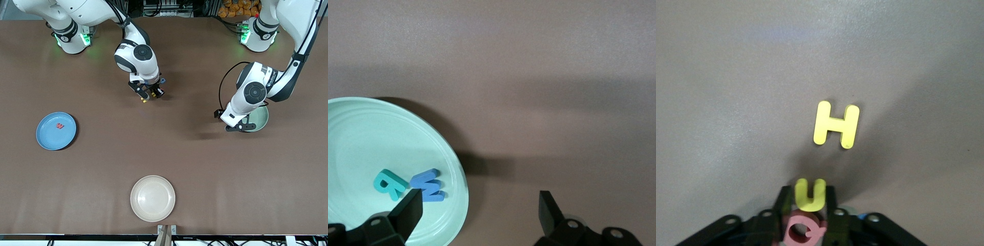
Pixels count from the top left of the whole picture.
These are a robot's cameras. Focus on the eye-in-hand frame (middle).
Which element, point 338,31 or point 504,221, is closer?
point 338,31

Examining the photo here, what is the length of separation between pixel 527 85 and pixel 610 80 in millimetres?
79

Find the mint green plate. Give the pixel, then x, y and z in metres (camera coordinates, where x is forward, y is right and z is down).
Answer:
(359, 138), at (0.213, -0.145, 0.015)

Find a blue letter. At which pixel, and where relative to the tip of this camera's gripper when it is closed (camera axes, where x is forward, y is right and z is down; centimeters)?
[428,186], offset (5.2, -6.1, 0.4)

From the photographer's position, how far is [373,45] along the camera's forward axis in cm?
18.9

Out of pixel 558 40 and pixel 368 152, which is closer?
pixel 558 40

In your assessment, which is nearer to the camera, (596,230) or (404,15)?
(404,15)

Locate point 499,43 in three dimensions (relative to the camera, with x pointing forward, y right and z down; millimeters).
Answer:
(183, 5, -75)

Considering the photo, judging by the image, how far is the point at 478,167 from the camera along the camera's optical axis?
0.221 m

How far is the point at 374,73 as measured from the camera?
196mm

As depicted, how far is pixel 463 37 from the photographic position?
0.183 metres

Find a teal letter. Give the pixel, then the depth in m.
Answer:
(390,184), 0.218 m

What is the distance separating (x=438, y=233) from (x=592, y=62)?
0.816 ft

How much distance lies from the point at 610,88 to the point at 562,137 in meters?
0.066

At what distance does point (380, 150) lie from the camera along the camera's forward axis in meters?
0.216

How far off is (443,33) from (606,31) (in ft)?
0.484

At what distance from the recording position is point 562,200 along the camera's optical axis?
0.750 feet

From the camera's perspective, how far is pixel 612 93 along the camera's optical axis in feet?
0.628

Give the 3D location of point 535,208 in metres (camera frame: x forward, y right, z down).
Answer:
(0.234, 0.049, 0.099)

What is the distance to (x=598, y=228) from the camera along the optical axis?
23.7 cm
